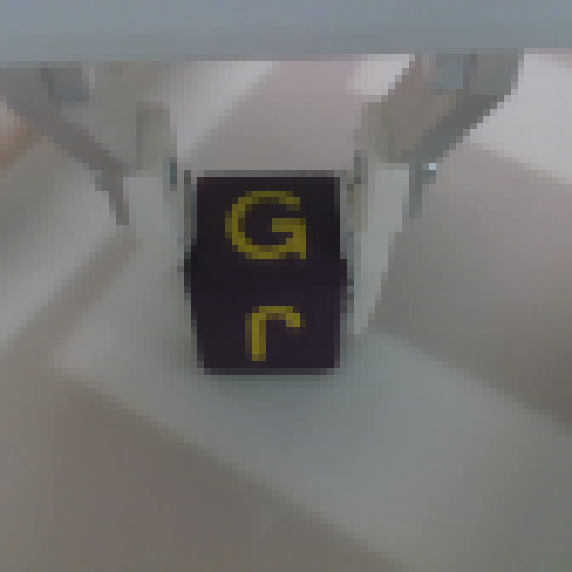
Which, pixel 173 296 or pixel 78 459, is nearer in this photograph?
pixel 78 459

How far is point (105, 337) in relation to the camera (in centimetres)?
19.1

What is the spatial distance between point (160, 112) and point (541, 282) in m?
0.114

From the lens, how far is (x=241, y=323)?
0.170 metres

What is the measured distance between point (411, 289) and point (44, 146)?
123 millimetres

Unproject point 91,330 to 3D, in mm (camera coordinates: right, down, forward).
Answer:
(-54, 12, 192)

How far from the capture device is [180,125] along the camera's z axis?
0.232m

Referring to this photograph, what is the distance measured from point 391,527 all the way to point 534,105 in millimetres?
148

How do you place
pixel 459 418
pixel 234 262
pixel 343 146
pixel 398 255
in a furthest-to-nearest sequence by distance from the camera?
pixel 343 146 → pixel 398 255 → pixel 459 418 → pixel 234 262

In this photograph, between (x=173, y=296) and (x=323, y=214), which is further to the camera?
(x=173, y=296)

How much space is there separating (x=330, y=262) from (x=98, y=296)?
0.073 meters

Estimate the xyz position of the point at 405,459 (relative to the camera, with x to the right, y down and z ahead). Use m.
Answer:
(0.027, 0.042, 0.173)

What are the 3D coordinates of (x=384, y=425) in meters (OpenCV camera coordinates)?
(0.023, 0.034, 0.178)

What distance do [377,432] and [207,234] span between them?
0.211ft

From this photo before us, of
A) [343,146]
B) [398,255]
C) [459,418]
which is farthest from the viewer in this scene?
[343,146]

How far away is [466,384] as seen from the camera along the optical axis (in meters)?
0.184

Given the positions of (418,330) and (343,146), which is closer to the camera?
(418,330)

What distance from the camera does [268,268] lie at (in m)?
0.158

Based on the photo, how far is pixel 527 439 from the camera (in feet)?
0.579

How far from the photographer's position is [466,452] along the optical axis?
174mm

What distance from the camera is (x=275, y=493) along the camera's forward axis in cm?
16.9

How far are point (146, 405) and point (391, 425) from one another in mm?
62

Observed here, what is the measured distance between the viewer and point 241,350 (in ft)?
0.577
